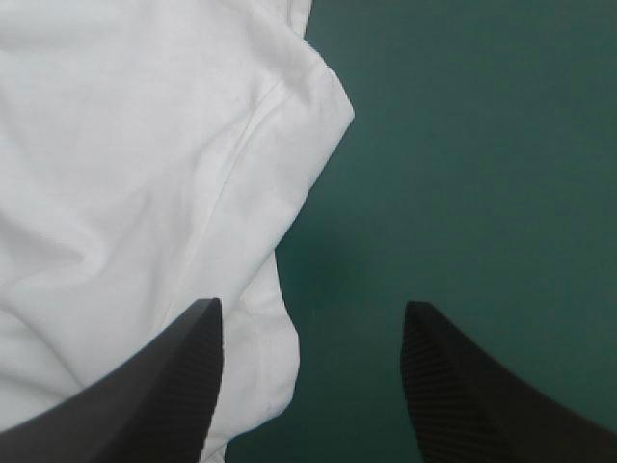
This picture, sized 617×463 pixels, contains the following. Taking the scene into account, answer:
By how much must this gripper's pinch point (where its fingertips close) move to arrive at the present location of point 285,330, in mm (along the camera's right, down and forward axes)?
(-14, 37, 151)

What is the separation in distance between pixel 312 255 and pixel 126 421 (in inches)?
8.20

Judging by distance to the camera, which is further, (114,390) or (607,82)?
(607,82)

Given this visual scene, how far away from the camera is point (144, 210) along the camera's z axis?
0.273m

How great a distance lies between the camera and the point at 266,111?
0.905 feet

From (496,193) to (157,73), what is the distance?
20.8cm

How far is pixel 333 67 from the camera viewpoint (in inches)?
10.94

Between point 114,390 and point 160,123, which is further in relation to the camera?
point 160,123

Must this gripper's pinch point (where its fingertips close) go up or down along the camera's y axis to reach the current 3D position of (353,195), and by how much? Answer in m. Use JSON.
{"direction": "up", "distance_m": 0.040}

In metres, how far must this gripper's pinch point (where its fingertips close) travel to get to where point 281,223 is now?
0.154

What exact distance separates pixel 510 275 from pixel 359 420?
12.0 centimetres

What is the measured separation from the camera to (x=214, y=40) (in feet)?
0.909

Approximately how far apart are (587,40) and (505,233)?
12.3 centimetres

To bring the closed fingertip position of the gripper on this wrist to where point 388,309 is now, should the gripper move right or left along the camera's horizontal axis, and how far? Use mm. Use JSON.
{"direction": "right", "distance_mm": 46}

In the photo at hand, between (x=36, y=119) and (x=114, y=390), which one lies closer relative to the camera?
(x=114, y=390)

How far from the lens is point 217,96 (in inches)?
10.86

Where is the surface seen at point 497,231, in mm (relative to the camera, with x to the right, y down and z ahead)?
(110, 13, 277)

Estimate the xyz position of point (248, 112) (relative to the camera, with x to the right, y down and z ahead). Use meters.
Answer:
(-0.034, -0.056, 0.276)

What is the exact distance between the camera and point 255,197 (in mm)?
274

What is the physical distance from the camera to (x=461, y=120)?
10.96 inches

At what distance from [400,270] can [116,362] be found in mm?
166

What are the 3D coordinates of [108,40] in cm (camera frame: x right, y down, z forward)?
(-11.4, -9.7, 27.6)

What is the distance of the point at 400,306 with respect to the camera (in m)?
0.275

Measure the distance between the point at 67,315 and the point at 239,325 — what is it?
0.304ft

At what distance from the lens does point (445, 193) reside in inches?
10.90
